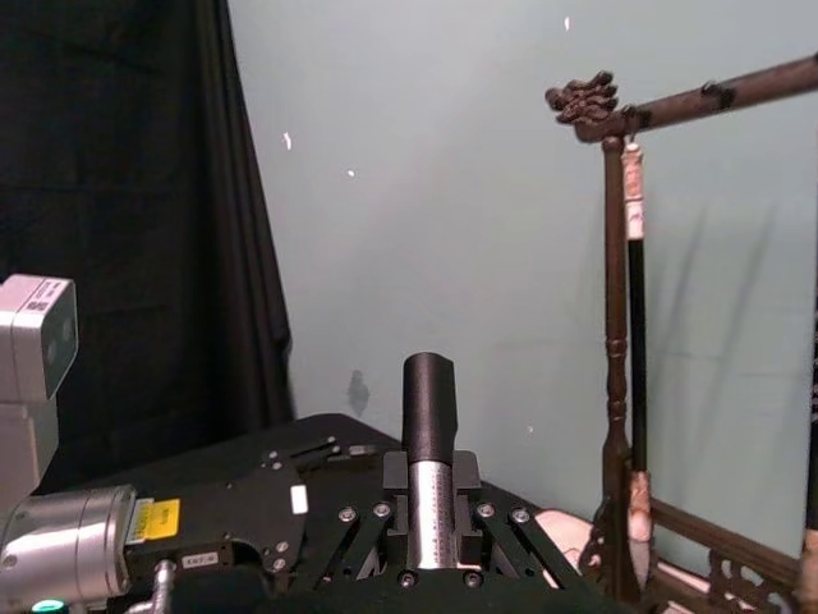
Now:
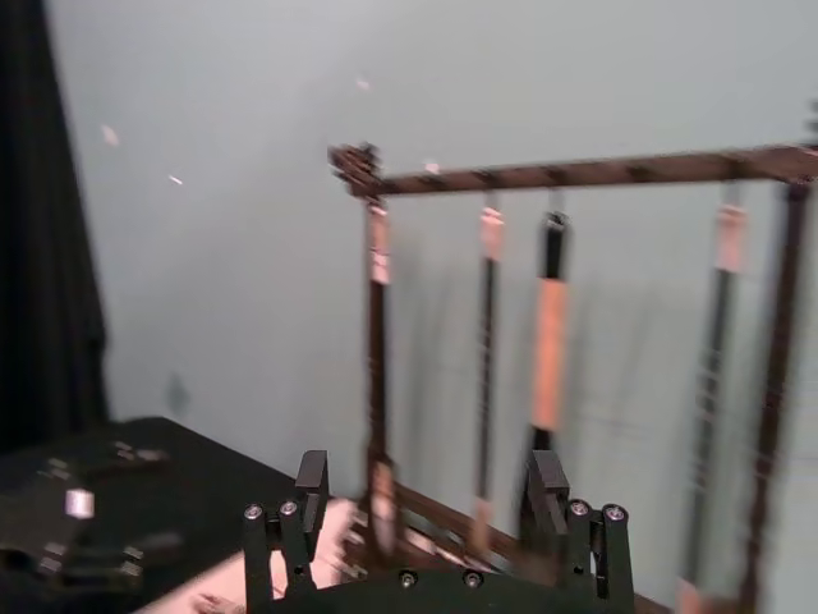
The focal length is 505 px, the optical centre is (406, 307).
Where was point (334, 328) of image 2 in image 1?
[535, 314]
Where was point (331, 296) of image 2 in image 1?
[531, 277]
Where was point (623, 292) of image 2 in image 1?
out of view
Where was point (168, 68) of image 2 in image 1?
[339, 61]
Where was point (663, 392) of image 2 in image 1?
out of view
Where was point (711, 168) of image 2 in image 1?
out of view
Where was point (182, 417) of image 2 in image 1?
[362, 415]
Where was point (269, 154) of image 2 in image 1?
[450, 127]
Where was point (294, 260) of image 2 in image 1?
[484, 241]
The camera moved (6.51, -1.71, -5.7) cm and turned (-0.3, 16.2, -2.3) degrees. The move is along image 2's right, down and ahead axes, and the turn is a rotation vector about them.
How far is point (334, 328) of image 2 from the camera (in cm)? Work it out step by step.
Same point in image 1: (535, 314)
Lens distortion: small
Without the rotation = (535, 314) rotated by (0.3, -16.2, 2.3) degrees = (389, 313)
Disparity in x = 389 − 334 = 55 px
Pixels from centre = 389 − 406 = -17 px
Depth = (focal length × move right − pixels from centre × move ahead) / disparity = (505 × 6.51 − (-17) × (-5.7)) / 55 = (3287.55 − 96.9) / 55 = 3190.65 / 55 = 58.0 cm
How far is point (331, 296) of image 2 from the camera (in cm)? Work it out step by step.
Same point in image 1: (531, 277)
Lens distortion: small
Without the rotation = (531, 277) rotated by (0.3, -16.2, 2.3) degrees = (387, 277)
Disparity in x = 387 − 331 = 56 px
Pixels from centre = 387 − 406 = -19 px
Depth = (focal length × move right − pixels from centre × move ahead) / disparity = (505 × 6.51 − (-19) × (-5.7)) / 56 = (3287.55 − 108.3) / 56 = 3179.25 / 56 = 56.8 cm
